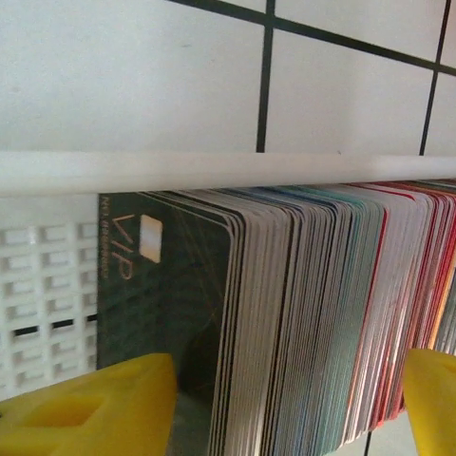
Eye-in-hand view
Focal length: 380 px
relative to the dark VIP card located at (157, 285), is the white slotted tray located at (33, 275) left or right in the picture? Left
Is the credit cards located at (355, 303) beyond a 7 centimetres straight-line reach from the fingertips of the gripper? No
